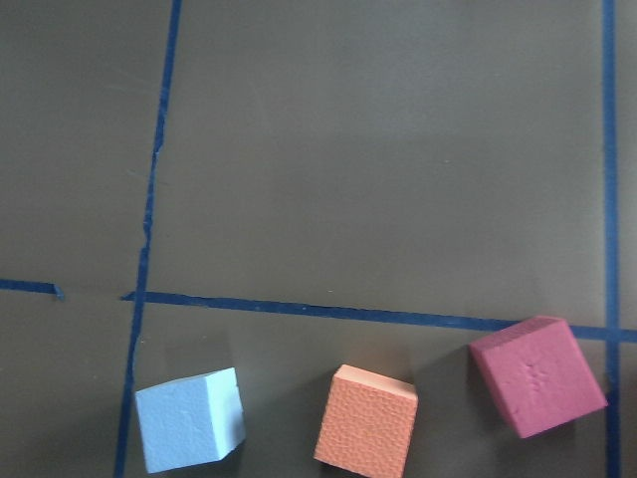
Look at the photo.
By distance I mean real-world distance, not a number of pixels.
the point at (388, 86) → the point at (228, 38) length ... 0.164 m
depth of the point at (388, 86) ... 0.412 m
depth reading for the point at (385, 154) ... 0.405 m
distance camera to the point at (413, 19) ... 0.417 m
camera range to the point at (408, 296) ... 0.386 m
